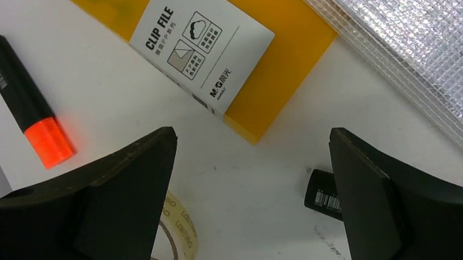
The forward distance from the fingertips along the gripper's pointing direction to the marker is 0.055 m.
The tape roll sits 0.116 m from the gripper's fingertips.
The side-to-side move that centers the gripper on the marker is 0.161 m to the left.
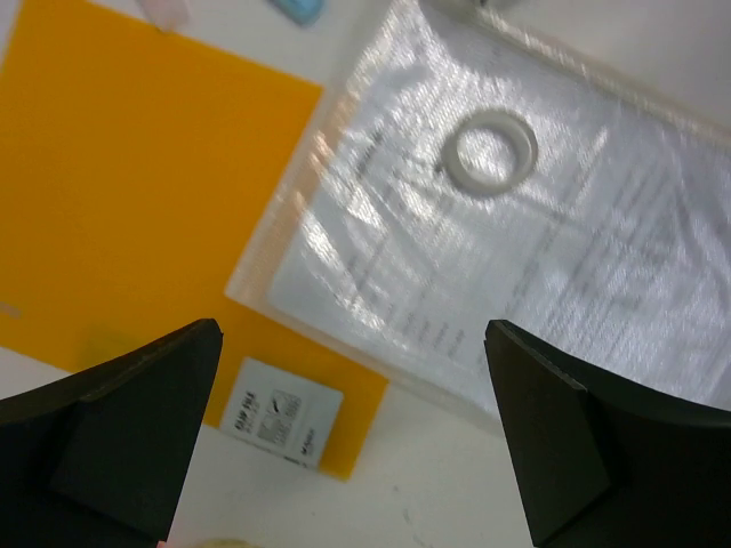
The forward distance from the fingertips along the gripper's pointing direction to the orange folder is 0.172 m.
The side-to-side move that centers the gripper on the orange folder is 0.138 m to the left.
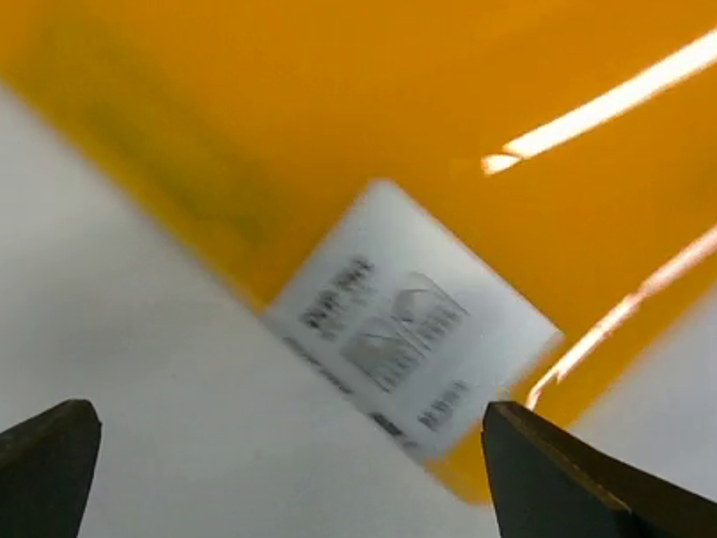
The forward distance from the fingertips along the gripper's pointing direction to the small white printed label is 0.061 m.
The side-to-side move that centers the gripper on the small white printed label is 0.031 m to the right.
